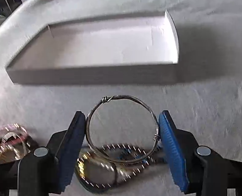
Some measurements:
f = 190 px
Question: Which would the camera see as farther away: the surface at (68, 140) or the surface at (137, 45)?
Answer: the surface at (137, 45)

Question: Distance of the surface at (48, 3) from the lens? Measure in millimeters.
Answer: ~657mm

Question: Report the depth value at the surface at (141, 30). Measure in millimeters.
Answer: ~379mm

